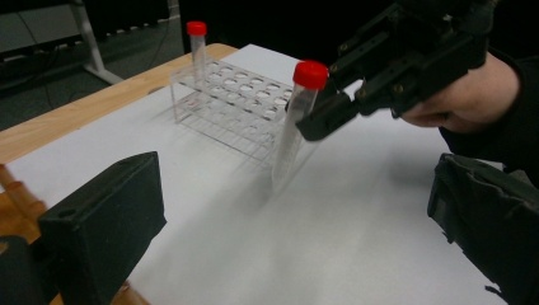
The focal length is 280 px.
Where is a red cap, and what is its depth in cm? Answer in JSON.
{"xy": [312, 70], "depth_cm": 17.1}
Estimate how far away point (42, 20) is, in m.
1.33
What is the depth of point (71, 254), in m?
0.06
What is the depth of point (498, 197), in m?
0.06
